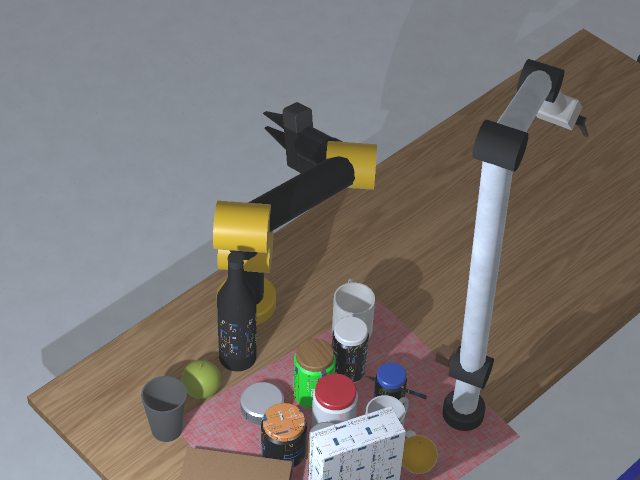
> Give me the depth of the bottle. (in m) Number only.
2.72
> Please estimate how far the can at (259,400) lies from the jar at (334,399). (in m) Number only.
0.19
> Grasp planning: width of the bottle? (in m) Number only.
0.07
